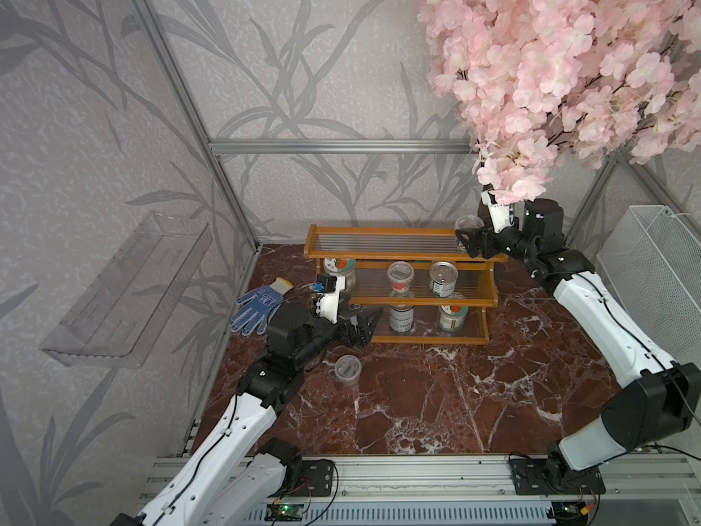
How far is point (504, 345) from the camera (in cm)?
97.2
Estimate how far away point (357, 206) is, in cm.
115.5
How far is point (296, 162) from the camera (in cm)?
102.0
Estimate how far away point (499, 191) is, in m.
0.456
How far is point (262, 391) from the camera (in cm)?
51.6
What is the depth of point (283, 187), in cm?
108.9
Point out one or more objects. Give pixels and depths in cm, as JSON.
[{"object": "clear seed jar", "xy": [465, 221], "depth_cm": 80.1}, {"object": "clear seed jar", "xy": [348, 367], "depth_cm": 86.6}, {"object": "orange wooden three-tier shelf", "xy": [428, 288], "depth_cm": 89.4}, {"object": "jar with red green lid", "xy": [340, 267], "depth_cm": 85.0}, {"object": "aluminium horizontal back bar", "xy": [219, 148], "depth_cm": 95.2}, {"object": "pink blossom tree crown", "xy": [528, 109], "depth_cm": 47.4}]
